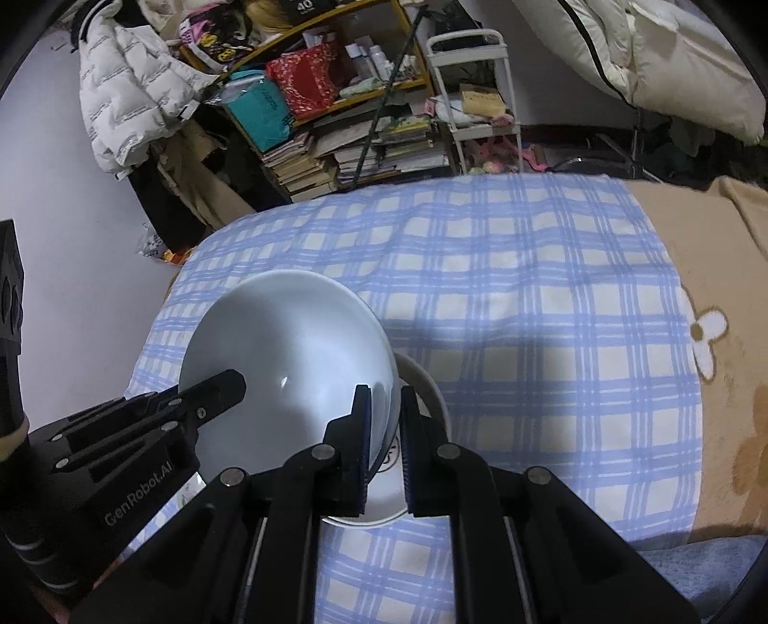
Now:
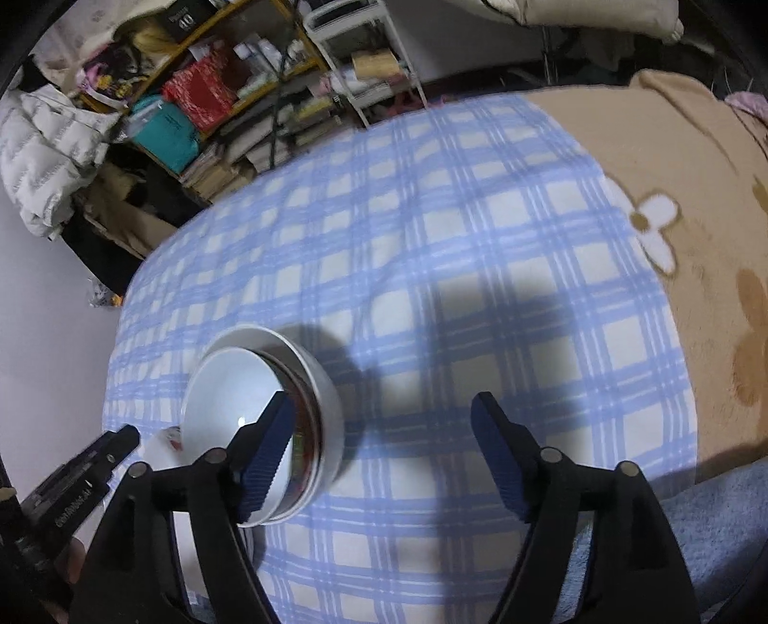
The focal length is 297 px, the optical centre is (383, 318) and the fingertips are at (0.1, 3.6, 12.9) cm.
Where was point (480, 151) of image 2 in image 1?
[589, 236]
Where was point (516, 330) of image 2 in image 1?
[594, 401]
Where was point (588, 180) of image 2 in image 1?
[668, 288]
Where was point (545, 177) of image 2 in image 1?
[638, 278]
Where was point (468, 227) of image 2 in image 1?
[575, 308]
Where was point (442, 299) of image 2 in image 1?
[543, 363]
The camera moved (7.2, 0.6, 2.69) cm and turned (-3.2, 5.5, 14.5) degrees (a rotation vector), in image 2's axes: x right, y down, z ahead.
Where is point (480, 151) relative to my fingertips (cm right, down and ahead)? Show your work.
Match in image 1: (589, 236)
Lens distortion: too large to triangulate
Depth by eye: about 23.1 cm
Right of the camera: about 8.9 cm
Down from the camera: about -15.3 cm
From the fingertips = (right, down, depth) - fingertips = (8.9, -15.3, 23.1) - (0.1, 3.6, 12.9) = (8.8, -18.9, 10.2) cm
Would closing now pinch that exact spot? no
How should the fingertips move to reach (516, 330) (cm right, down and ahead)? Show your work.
Match in image 1: (594, 401)
Lens distortion: too large to triangulate
Depth by eye: about 17.0 cm
Right of the camera: about 8.2 cm
Down from the camera: about 0.8 cm
From the fingertips = (right, down, depth) - fingertips = (8.2, 0.8, 17.0) - (0.1, 3.6, 12.9) = (8.1, -2.8, 4.1) cm
Would closing now pinch that exact spot? no
